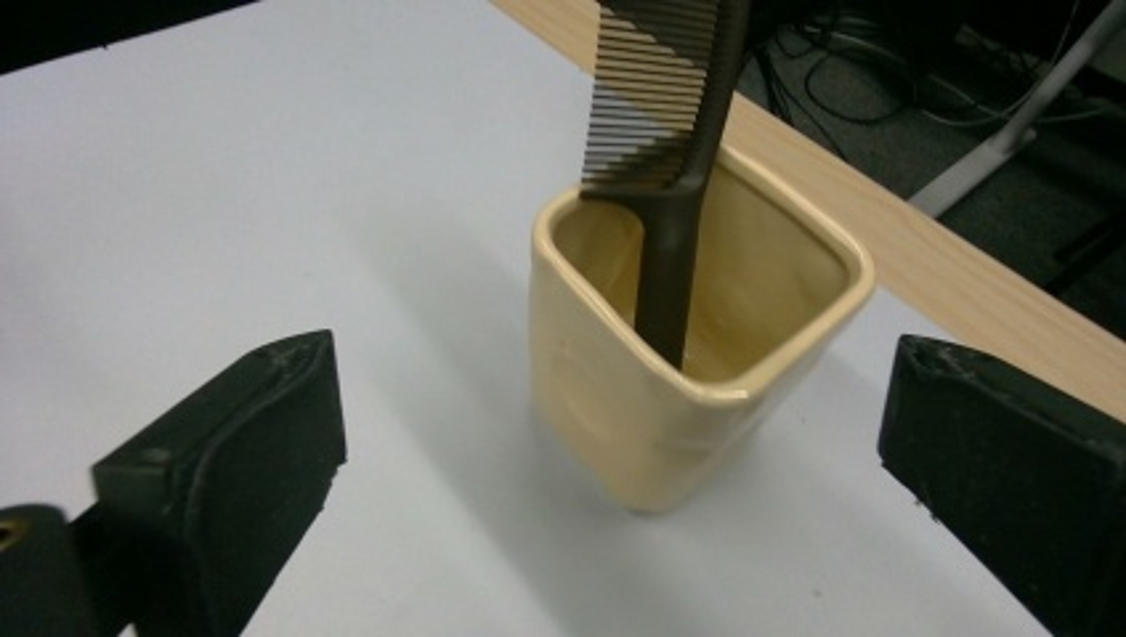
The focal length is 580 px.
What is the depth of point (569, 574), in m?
0.218
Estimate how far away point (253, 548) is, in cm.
6.7
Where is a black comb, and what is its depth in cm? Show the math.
Position in the image: (670, 41)
Edge pixels: (586, 169), (705, 182)
Size in the image = sqrt((705 - 586)^2 + (182 - 169)^2) = 120 px
Physical size: about 3.8 cm
Distance = focal length * physical size / size in the image = 580 * 3.8 / 120 = 18.4 cm
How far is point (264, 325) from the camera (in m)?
0.271
